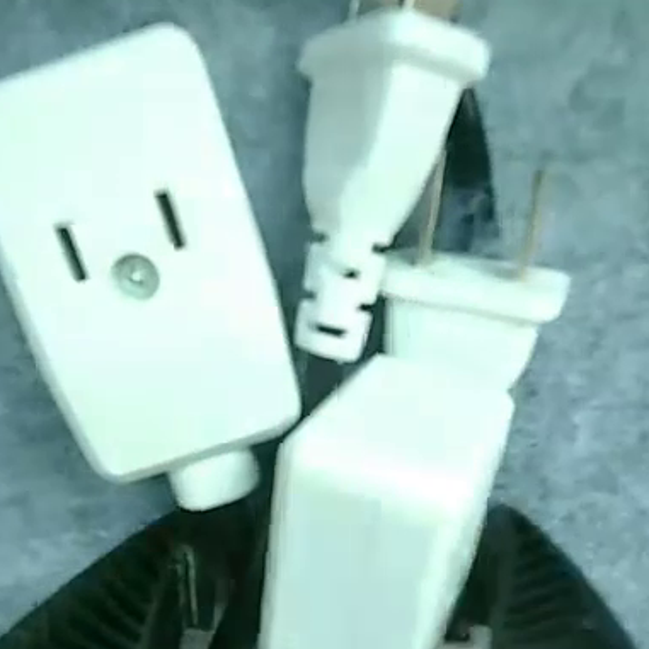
Please work out how wide the socket at (x=128, y=261) is. In m, please. Just the number. 0.029
Please, the length of the socket at (x=128, y=261) in m? Just the number. 0.055
Please compute the straight-line distance between the socket at (x=128, y=261) and the plug at (x=392, y=474). In m, please. Just the number. 0.038
